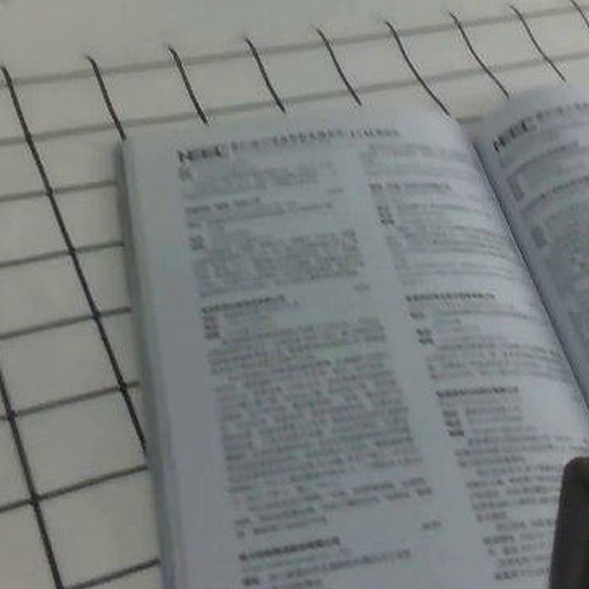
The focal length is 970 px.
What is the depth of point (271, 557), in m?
0.391
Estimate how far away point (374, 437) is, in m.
0.434
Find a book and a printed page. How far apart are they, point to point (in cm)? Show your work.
Book: at (406, 310), depth ~ 48.3 cm
Printed page: at (370, 414), depth ~ 44.2 cm
Difference across the image ~ 5.1 cm
Depth difference = 48.3 - 44.2 = 4.1 cm
Total distance = sqrt(difference across the image**2 + depth difference**2) = sqrt(5.1**2 + 4.1**2) = 6.5 cm
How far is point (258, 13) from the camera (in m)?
0.606
